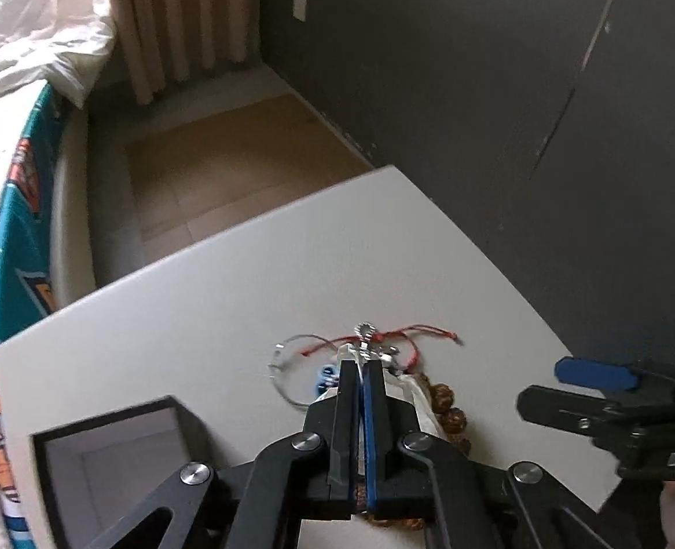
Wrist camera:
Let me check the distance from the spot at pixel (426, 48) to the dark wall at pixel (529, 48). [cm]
27 centimetres
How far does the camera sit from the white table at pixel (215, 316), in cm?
25 centimetres
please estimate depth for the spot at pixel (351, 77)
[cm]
96 centimetres
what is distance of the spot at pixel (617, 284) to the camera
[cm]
48 centimetres
